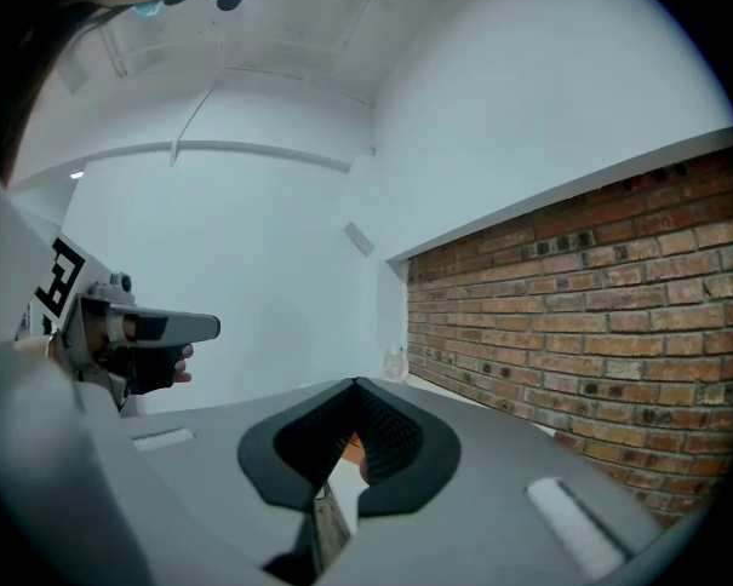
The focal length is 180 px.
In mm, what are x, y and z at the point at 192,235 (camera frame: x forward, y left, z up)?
(730, 954, 314)

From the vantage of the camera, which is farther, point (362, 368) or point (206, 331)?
point (362, 368)

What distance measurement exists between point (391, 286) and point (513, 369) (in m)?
0.74

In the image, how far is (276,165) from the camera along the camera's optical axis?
96.6 centimetres

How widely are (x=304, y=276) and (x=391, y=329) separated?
1.950 feet

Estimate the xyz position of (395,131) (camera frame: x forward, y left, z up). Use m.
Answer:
(0.969, -0.205, 1.079)

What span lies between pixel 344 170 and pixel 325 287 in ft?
2.91

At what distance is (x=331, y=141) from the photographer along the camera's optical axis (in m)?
1.08

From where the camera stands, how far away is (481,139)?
463 mm

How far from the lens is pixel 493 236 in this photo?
61.4 cm

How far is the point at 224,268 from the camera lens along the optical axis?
81.0 centimetres

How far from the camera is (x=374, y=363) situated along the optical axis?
39.24 inches

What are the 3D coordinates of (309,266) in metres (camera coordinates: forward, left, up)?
(1.019, 0.330, 0.151)

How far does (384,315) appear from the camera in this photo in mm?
1044

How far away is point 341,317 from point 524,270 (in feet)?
3.01

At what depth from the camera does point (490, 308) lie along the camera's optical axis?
2.049 feet

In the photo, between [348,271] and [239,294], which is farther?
[348,271]

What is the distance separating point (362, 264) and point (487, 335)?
81.6 centimetres

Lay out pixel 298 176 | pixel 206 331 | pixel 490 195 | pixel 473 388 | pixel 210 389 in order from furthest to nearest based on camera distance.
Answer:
pixel 298 176
pixel 210 389
pixel 473 388
pixel 490 195
pixel 206 331

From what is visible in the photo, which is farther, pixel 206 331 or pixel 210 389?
pixel 210 389

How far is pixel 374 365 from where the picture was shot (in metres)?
1.00

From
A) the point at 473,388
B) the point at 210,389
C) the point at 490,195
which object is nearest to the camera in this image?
the point at 490,195

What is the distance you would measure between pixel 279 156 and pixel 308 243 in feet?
2.21
